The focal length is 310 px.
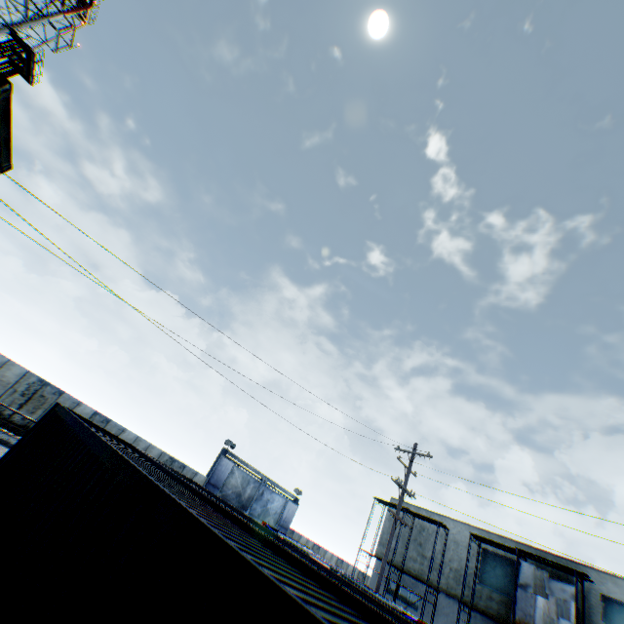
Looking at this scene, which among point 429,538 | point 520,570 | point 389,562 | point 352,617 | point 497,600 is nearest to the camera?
point 352,617

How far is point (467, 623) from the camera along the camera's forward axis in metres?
21.4

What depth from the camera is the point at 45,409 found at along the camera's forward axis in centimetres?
2081

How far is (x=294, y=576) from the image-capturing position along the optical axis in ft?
10.6

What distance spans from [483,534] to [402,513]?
278 inches

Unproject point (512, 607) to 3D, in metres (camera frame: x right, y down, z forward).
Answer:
(12.46, 18.41, 19.41)

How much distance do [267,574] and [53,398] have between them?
26475 millimetres

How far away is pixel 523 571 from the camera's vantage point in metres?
20.4

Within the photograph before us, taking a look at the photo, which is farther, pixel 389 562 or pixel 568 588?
pixel 389 562

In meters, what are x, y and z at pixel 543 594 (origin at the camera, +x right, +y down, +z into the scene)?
(14.17, 17.27, 19.09)

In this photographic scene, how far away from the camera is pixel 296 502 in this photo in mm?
33656

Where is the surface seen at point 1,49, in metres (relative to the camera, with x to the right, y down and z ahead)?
(-28.06, -23.74, 28.19)

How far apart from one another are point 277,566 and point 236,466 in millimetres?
29727

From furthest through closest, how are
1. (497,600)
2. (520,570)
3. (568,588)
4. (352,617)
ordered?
(497,600)
(520,570)
(568,588)
(352,617)

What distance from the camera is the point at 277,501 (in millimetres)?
32156

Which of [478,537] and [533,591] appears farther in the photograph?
[478,537]

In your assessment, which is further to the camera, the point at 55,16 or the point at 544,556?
the point at 55,16

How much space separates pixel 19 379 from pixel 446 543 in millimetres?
33586

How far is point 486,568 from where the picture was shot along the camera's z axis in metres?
23.6

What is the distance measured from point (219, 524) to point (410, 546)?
31111 millimetres

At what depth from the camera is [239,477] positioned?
29625 mm

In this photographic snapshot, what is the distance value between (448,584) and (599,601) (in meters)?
9.20

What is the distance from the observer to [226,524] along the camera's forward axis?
4.47m
